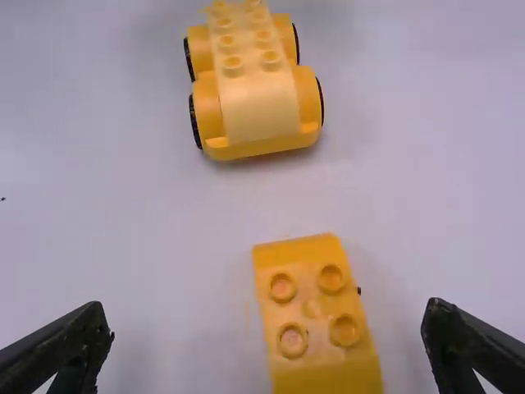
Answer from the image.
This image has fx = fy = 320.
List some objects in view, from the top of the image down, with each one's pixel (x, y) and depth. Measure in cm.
yellow toy brick: [251, 96], 13.1 cm
yellow toy brick: [318, 337], 9.2 cm

